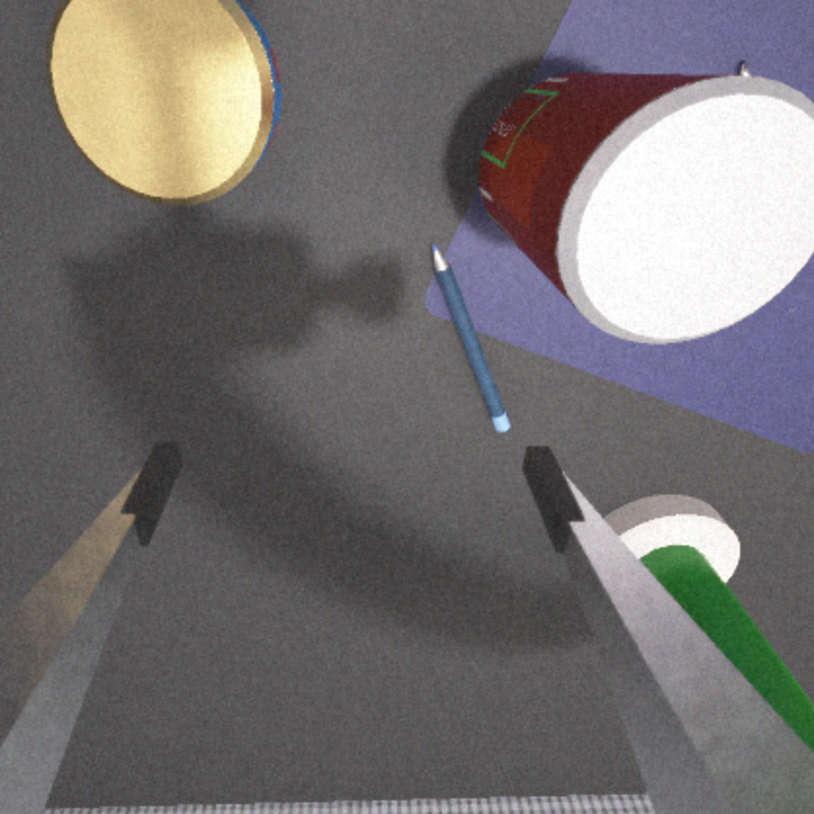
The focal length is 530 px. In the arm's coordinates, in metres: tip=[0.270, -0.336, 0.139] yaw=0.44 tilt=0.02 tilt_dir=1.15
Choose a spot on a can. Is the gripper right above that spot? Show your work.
Can: at (663, 195)
Where the gripper would land: (349, 271)
Gap right in the image ≈ 0.082 m
Gap up in the image ≈ 0.061 m
Image right, in the arm's axes = (cos(yaw), sin(yaw)) = (cos(0.44), sin(0.44)) = (0.905, 0.426)
Image up, in the arm's axes = (-sin(yaw), cos(yaw)) = (-0.426, 0.905)
Move = gap right · image right + gap up · image up = 0.082 · (0.905, 0.426) + 0.061 · (-0.426, 0.905) = (0.048, 0.090) m
Target = tip + move = (0.270, -0.336) + (0.048, 0.090) = (0.318, -0.246) m
Length of the move = √(0.048² + 0.090²) = 0.102 m
Lined up (within 0.02 m)? 0.102 ≥ 0.02, so no
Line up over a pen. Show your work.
Pen: at (470, 339)
Where the gripper would land: (349, 271)
Gap right in the image ≈ 0.063 m
Gap up in the image ≈ -0.034 m
Image right, in the arm's axes = (cos(yaw), sin(yaw)) = (cos(0.44), sin(0.44)) = (0.905, 0.426)
Image up, in the arm's axes = (-sin(yaw), cos(yaw)) = (-0.426, 0.905)
Move = gap right · image right + gap up · image up = 0.063 · (0.905, 0.426) + (-0.034) · (-0.426, 0.905) = (0.071, -0.004) m
Target = tip + move = (0.270, -0.336) + (0.071, -0.004) = (0.341, -0.340) m
Length of the move = √(0.071² + (-0.004)²) = 0.071 m
Lined up before the move (within 0.02 m)? 0.071 ≥ 0.02, so no
